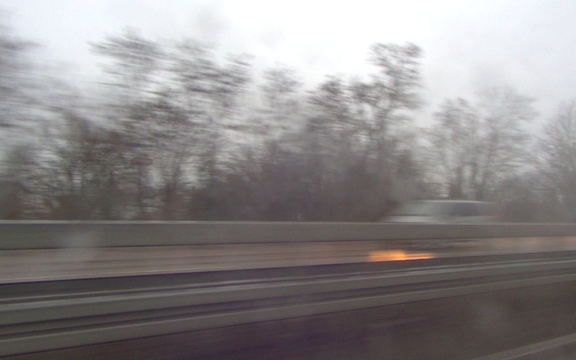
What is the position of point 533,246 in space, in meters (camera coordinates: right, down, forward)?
(4.24, 1.10, 7.17)

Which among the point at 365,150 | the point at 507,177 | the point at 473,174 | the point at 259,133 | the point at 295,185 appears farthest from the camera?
the point at 507,177

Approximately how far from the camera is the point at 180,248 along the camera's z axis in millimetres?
3383

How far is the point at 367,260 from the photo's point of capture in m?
4.65

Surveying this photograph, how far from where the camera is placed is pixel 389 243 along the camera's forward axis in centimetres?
447

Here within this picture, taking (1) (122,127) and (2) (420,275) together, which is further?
(1) (122,127)

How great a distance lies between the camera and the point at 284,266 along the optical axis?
4.52 metres

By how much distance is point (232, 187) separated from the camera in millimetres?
22508

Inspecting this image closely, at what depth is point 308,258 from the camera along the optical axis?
4.47m

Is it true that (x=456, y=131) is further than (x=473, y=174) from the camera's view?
No

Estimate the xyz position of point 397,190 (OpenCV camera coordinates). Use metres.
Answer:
(7.42, 0.74, 28.17)

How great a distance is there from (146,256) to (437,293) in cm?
322

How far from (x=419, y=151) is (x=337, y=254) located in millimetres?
28965

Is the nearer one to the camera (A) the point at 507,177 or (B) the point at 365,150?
(B) the point at 365,150

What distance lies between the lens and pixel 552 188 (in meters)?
38.1

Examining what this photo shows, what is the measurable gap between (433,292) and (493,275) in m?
1.21

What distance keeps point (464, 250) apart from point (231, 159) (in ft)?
54.2

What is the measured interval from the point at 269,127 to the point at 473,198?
17701mm

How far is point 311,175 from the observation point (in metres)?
24.3

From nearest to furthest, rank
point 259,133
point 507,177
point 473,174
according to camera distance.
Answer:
point 259,133
point 473,174
point 507,177

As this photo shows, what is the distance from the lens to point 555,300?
632cm

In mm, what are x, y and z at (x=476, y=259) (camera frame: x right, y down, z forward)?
(2709, 1093, 5916)

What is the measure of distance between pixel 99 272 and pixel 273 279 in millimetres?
1599
